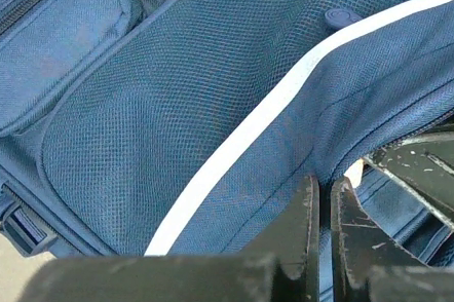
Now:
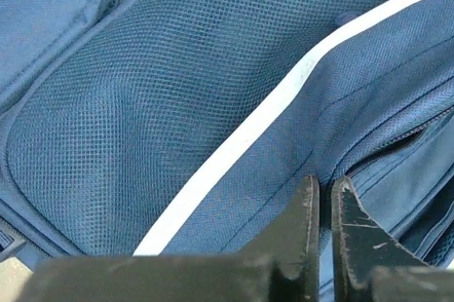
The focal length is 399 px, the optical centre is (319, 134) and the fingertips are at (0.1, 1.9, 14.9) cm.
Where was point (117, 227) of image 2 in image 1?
[135, 221]
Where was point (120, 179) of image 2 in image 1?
[137, 176]
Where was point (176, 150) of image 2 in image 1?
[185, 148]
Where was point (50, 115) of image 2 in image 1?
[79, 117]
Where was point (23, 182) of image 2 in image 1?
[55, 179]
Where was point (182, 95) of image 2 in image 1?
[192, 95]
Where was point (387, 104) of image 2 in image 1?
[387, 105]
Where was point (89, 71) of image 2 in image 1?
[116, 78]
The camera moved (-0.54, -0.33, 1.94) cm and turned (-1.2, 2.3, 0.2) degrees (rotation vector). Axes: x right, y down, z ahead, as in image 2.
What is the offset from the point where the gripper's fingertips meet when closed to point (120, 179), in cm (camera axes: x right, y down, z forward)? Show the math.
In image 1: (137, 176)
Lens distortion: small
Without the rotation = (137, 176) rotated by (1.2, -2.3, -0.2) degrees = (118, 169)
Disparity in y = 169 - 179 = -10 px
Pixels from centre = 169 - 134 = 35 px
Depth = (focal length * move down - pixels from centre * move ahead) / disparity = (399 * (-0.33) - 35 * 1.94) / (-10) = (-131.67 - 67.9) / (-10) = -199.57 / (-10) = 20.0 cm
Right of the camera = (x - centre x) * depth / focal length = (120 - 319) * 20.0 / 399 = -10.0 cm
Down from the camera = (y - centre y) * depth / focal length = (179 - 134) * 20.0 / 399 = 2.3 cm
From the fingertips = (right, down, depth) - fingertips = (-10.0, 2.3, 20.0) - (0.1, 1.9, 14.9) = (-10.1, 0.4, 5.1) cm
Between the fingers? no
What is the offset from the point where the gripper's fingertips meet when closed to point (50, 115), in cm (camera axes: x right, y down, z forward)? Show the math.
In image 1: (79, 117)
Lens distortion: small
Without the rotation = (79, 117) rotated by (1.2, -2.3, -0.2) degrees = (56, 109)
Disparity in x = 56 - 50 = 6 px, too small to triangulate
Depth ~ 19.8 cm
Right of the camera = (x - centre x) * depth / focal length = (50 - 319) * 19.8 / 399 = -13.3 cm
Down from the camera = (y - centre y) * depth / focal length = (115 - 134) * 19.8 / 399 = -0.9 cm
From the fingertips = (right, down, depth) - fingertips = (-13.3, -0.9, 19.8) - (0.1, 1.9, 14.9) = (-13.4, -2.8, 4.9) cm
Between the fingers? no
